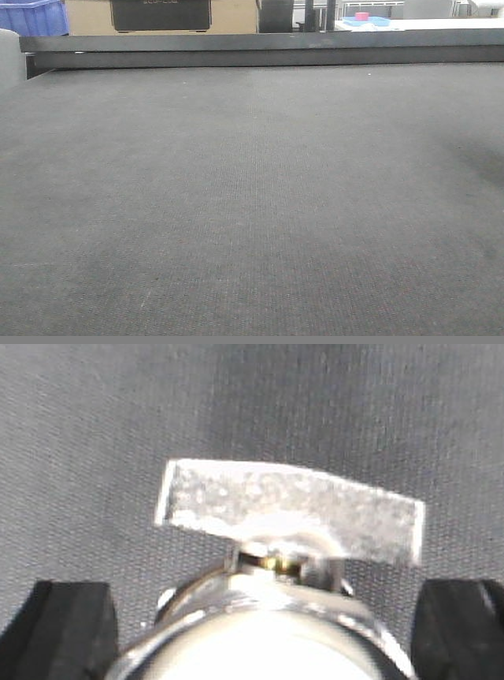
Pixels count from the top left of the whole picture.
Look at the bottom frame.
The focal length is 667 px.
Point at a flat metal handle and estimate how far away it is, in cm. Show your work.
Pixel: (291, 509)
Edges: (160, 486), (421, 531)
Span in pixels = sqrt((421 - 160)^2 + (531 - 486)^2) = 265 px
True span: about 4.5 cm
Depth = focal length * true span / span in pixels = 667 * 4.5 / 265 = 11.3 cm
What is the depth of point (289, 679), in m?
0.085
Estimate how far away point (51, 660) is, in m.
0.090
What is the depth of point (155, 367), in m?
0.261
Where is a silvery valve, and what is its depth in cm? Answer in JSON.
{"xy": [265, 675], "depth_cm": 8.5}
